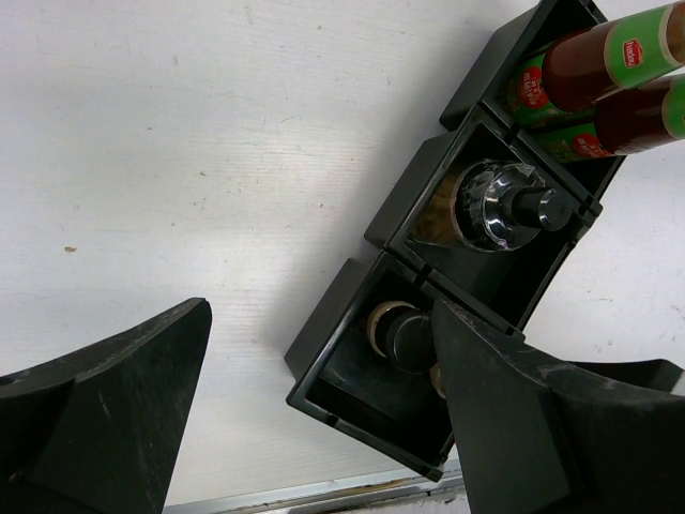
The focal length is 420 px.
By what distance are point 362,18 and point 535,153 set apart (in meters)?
0.17

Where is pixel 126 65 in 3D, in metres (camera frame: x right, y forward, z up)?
(-0.145, 0.290, 0.136)

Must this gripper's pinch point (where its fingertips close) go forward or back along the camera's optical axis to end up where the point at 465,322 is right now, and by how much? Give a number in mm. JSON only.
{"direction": "back", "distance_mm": 35}

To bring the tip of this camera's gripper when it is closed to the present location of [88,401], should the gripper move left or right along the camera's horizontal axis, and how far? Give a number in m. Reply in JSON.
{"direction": "left", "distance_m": 0.041}

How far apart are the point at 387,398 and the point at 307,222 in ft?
0.58

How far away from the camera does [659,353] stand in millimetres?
486

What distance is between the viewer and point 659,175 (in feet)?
1.49

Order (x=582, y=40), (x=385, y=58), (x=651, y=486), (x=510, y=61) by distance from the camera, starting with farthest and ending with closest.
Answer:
(x=385, y=58) > (x=510, y=61) > (x=582, y=40) > (x=651, y=486)

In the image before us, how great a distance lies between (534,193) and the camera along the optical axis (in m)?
0.24

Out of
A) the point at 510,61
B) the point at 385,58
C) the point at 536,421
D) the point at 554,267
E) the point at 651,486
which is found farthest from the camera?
the point at 554,267

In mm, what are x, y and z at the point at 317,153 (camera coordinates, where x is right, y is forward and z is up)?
(-14, 337, 86)

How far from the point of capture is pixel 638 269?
460 millimetres

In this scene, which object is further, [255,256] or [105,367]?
[255,256]

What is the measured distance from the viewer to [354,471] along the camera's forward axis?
38.3cm

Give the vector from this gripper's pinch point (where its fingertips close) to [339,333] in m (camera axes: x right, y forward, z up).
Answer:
(0.009, 0.131, -0.031)

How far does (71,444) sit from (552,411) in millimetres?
82

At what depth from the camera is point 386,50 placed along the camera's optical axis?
0.34 m

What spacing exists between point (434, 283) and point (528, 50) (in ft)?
0.61

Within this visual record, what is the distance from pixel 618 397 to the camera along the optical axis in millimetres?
61

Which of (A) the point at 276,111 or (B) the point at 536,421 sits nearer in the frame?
(B) the point at 536,421

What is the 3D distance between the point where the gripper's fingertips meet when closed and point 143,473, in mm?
72

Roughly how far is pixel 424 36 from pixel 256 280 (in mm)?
248

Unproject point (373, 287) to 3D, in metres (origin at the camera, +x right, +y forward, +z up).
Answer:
(0.026, 0.282, -0.018)

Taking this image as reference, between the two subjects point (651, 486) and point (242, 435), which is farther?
point (242, 435)

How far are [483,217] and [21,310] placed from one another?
1.038 ft

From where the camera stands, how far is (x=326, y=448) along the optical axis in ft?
1.22

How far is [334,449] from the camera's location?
0.37 meters
